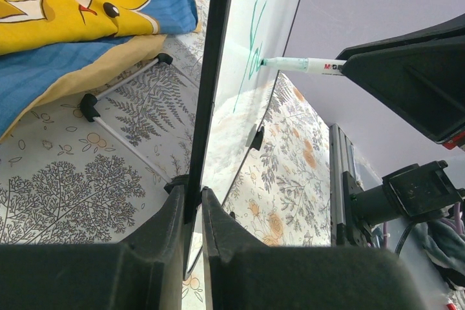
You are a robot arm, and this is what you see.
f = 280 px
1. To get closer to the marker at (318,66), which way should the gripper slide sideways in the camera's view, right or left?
right
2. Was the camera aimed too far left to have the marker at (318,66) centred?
yes
